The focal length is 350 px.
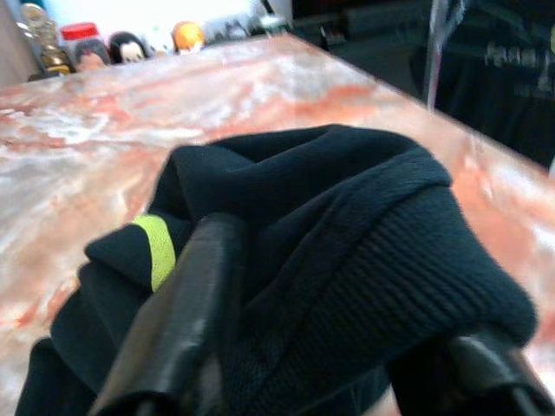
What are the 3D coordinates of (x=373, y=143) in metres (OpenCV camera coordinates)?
(0.024, -0.017, 0.092)

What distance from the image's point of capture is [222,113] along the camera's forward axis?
0.408 meters

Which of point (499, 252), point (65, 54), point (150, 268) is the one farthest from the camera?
point (65, 54)

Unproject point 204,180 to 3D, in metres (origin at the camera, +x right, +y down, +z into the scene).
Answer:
(-0.025, -0.008, 0.112)

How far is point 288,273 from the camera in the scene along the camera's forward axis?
78 mm

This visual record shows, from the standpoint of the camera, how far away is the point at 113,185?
305 millimetres

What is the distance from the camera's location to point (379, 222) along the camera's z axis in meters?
0.064

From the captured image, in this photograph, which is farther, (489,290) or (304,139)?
(304,139)

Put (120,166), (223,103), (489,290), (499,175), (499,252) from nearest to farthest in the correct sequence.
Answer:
(489,290) < (499,252) < (499,175) < (120,166) < (223,103)

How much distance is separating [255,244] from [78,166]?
31.7 centimetres

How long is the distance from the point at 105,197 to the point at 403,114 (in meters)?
0.291

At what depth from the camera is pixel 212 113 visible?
1.340 feet

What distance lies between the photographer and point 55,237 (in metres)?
0.257

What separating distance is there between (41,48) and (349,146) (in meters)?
1.293

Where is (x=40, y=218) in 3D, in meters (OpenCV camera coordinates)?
(-0.194, 0.010, 0.277)

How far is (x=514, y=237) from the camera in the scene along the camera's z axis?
0.208m

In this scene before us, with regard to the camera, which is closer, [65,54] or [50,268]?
[50,268]

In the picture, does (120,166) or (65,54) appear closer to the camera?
(120,166)

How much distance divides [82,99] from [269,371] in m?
0.559

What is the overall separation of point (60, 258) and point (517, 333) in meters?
0.262

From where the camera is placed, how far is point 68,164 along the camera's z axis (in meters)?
0.348

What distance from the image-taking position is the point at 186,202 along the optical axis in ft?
0.378

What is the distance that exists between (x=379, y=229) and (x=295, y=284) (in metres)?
0.022
